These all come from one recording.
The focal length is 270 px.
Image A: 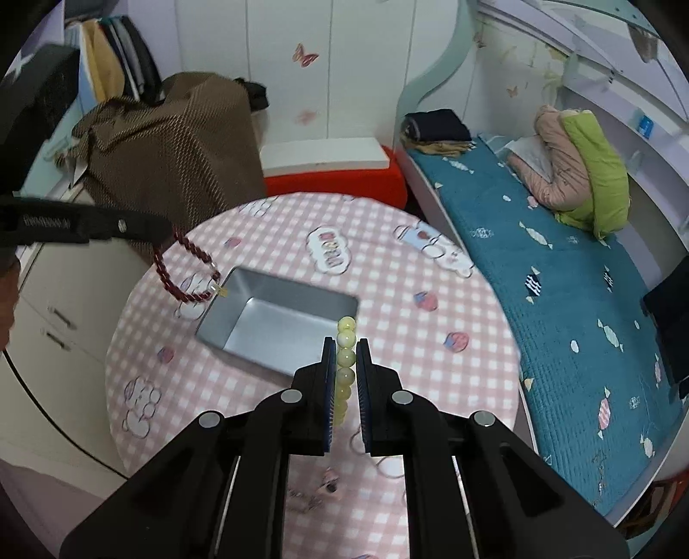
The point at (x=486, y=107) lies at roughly 46.2 inches from the camera.
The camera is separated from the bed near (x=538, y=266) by 29.1 inches.
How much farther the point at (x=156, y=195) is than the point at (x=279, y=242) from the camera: 9.6 inches.
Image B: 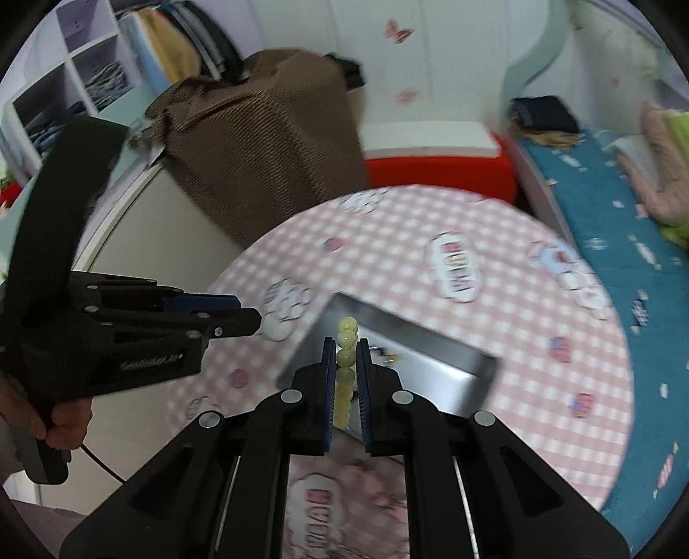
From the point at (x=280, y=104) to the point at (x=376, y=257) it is 18.9 inches.
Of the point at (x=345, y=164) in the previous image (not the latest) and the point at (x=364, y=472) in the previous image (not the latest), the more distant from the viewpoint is the point at (x=345, y=164) in the previous image (not the latest).
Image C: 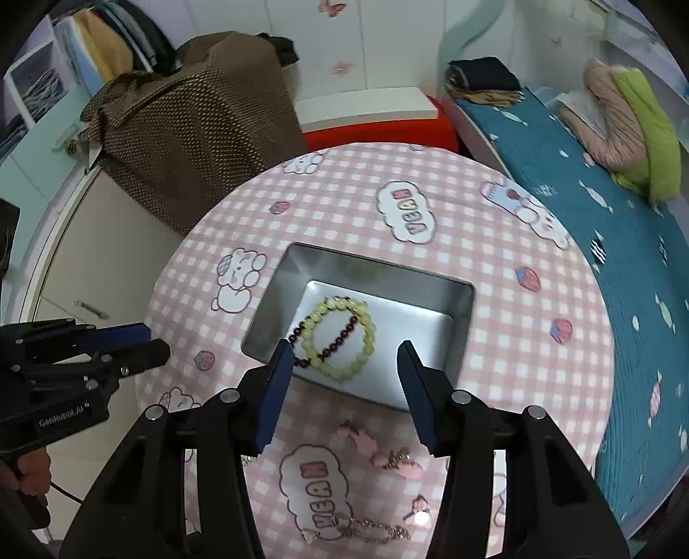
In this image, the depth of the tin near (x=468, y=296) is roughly 6.8 inches.
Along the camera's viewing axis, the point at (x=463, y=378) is 7.8 inches out.
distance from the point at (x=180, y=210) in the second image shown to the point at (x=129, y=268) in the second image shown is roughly 11.1 inches
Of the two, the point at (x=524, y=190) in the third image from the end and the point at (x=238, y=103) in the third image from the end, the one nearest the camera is the point at (x=238, y=103) in the third image from the end.
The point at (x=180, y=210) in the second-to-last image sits 29.8 inches from the camera.
